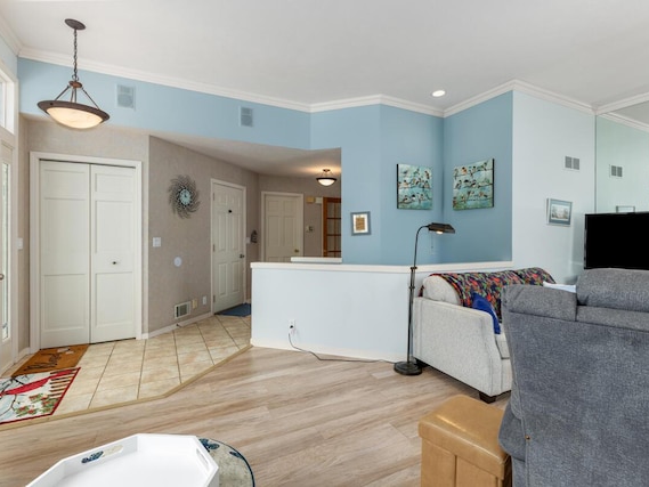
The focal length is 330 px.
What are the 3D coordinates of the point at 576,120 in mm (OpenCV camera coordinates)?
(3203, -1565, 4171)

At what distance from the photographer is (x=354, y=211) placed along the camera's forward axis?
4.30 meters

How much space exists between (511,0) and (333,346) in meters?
3.32

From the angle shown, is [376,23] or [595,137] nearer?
[376,23]

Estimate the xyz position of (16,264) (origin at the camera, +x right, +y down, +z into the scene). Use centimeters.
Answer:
(-302, 20, 320)

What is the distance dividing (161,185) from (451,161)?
3.81m

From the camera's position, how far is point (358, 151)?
4263 millimetres

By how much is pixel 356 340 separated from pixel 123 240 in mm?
2961

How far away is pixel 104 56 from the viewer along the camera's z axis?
3.25 m

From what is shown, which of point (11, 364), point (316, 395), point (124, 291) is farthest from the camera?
point (124, 291)

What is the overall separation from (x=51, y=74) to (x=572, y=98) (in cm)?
586

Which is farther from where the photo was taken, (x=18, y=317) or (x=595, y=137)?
(x=595, y=137)

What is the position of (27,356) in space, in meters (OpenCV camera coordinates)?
(-3.06, 1.16, 3.37)

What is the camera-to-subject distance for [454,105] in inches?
171

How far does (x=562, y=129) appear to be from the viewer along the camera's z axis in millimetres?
4053

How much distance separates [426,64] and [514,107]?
1.19m

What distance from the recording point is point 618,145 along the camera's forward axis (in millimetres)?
4289

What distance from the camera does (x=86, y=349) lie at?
11.7ft

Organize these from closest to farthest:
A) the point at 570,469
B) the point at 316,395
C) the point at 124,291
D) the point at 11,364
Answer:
the point at 570,469 < the point at 316,395 < the point at 11,364 < the point at 124,291

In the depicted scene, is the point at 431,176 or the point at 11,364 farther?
the point at 431,176

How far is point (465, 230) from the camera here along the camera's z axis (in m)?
4.25

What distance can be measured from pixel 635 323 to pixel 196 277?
15.7 ft

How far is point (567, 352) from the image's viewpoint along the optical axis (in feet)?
3.08
